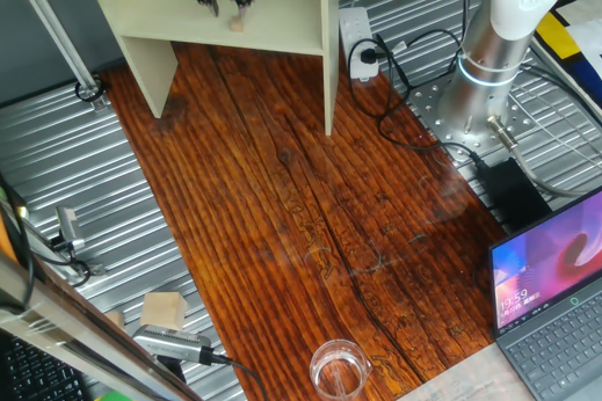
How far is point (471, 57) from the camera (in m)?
1.047
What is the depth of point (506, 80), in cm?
107.8
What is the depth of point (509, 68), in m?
1.046
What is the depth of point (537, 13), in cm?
92.2
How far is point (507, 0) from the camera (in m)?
0.885
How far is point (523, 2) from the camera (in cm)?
89.3
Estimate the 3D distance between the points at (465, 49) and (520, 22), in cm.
14.1
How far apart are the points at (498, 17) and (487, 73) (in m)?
0.142
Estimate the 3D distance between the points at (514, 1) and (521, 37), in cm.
10.0
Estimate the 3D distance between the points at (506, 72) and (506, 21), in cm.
13.9
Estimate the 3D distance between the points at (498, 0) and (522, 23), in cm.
7.6
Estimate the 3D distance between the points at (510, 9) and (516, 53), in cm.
12.5
